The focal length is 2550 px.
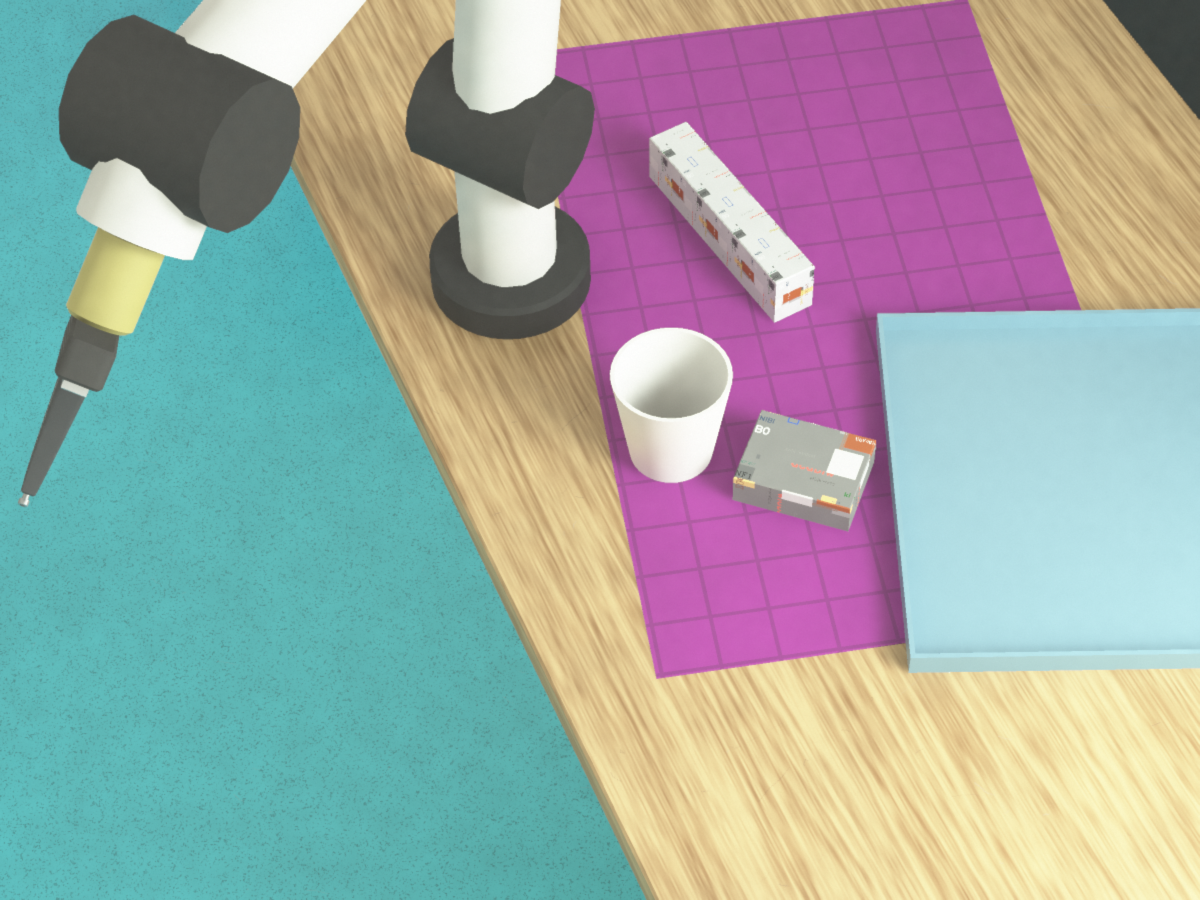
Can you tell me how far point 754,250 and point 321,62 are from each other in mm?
442

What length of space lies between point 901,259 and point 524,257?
303 millimetres

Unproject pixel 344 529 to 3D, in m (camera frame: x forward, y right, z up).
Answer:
(2.886, -0.289, -0.090)

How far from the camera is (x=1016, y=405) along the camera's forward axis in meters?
1.897

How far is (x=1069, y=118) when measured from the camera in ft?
6.847

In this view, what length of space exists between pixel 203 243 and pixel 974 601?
5.274ft

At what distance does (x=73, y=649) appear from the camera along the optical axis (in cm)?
279.3

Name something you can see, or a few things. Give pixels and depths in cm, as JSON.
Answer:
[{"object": "box", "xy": [804, 470], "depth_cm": 183.3}]

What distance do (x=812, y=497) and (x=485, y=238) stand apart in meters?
0.315

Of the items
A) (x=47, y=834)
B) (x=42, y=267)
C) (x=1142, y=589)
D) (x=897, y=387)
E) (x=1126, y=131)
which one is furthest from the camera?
(x=42, y=267)

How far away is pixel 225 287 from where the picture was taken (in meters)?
3.116

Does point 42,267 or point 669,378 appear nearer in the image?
point 669,378

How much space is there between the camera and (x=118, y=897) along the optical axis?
2604 mm

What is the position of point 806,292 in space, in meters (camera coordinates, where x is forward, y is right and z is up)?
(1.950, 0.158, 0.120)

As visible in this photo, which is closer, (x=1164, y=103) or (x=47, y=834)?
(x=1164, y=103)

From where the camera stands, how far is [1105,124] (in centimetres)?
208.2

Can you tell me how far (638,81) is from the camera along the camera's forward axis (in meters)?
2.122

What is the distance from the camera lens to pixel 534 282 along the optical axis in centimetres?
193.9
